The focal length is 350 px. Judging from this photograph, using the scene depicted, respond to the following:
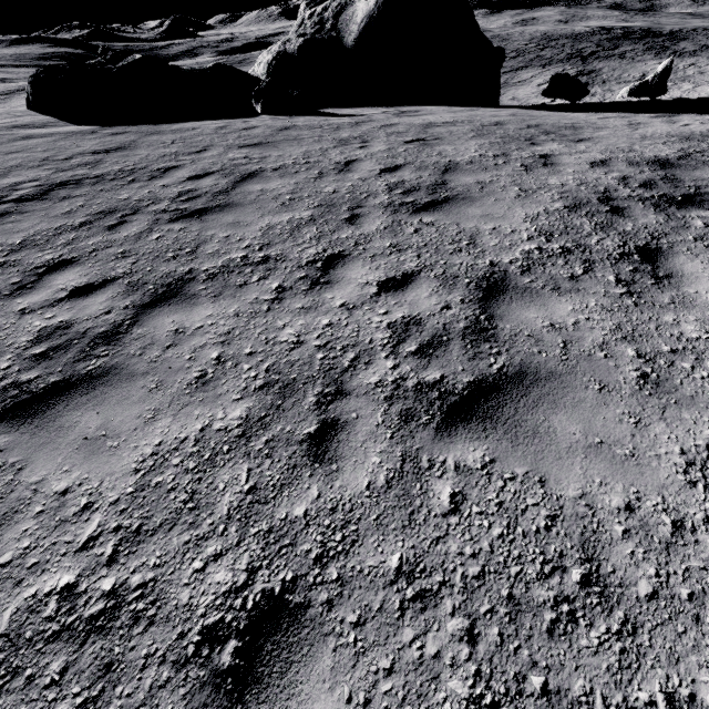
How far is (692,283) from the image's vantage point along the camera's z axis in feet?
13.5

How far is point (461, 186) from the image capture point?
651cm

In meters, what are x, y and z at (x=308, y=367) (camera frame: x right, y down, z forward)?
(-0.46, 0.13, 3.51)

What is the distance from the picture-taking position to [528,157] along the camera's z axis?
24.3 feet

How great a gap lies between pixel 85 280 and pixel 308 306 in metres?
3.30

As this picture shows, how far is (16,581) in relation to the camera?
2.33 metres

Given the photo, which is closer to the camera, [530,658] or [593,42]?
[530,658]

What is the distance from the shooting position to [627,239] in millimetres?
4875

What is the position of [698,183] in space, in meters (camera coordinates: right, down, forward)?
(5.98, -2.97, 6.16)

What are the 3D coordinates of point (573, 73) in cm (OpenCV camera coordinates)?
(2579, -3310, 4178)

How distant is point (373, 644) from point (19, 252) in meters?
7.34

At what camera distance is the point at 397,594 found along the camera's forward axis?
2145 mm

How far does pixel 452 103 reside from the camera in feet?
51.1

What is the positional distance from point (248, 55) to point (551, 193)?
249ft

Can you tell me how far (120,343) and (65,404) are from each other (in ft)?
2.76

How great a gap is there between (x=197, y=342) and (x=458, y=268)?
10.8ft

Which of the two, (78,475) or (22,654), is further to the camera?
(78,475)

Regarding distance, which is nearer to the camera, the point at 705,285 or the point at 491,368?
the point at 491,368

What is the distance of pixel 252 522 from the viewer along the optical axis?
8.20 feet

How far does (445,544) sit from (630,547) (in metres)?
1.15

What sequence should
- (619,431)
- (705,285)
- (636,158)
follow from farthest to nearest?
(636,158)
(705,285)
(619,431)

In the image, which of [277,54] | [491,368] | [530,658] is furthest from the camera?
[277,54]

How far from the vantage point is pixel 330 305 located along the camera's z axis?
13.8 feet
